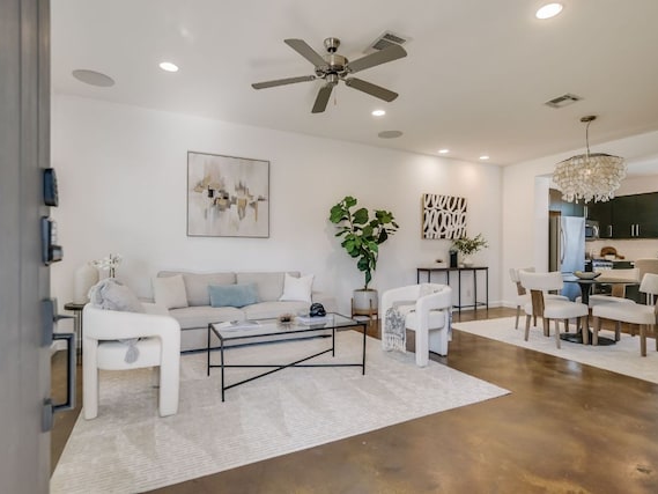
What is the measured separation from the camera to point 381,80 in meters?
3.63

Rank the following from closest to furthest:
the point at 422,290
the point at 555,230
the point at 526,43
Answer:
1. the point at 526,43
2. the point at 422,290
3. the point at 555,230

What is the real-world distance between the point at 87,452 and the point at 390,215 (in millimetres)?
4419

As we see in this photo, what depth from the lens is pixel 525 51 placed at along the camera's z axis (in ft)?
10.1

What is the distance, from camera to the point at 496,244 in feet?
24.0

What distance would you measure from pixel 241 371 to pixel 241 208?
2342 mm

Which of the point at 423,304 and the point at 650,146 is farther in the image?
the point at 650,146

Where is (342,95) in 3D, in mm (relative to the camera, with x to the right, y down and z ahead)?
(153, -1667, 3993)

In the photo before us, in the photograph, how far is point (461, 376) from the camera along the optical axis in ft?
10.8

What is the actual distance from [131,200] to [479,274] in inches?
239

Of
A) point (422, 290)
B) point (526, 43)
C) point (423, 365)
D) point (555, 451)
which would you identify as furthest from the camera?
point (422, 290)

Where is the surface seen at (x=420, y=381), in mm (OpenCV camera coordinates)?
(801, 1175, 3173)

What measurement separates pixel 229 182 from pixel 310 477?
3.87m

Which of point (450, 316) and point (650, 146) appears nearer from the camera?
point (450, 316)

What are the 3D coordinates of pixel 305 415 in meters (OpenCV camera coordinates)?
(-0.16, 1.18, 2.54)

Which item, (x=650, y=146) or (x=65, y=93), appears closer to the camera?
(x=65, y=93)

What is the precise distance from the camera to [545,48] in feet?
9.89

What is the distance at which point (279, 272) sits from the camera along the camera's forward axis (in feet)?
16.7

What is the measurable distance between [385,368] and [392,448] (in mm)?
1347

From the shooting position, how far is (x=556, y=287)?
13.6 feet

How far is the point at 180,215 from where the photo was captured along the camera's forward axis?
4.67 m

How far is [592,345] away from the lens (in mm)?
4318

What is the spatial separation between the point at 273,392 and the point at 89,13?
3135 mm
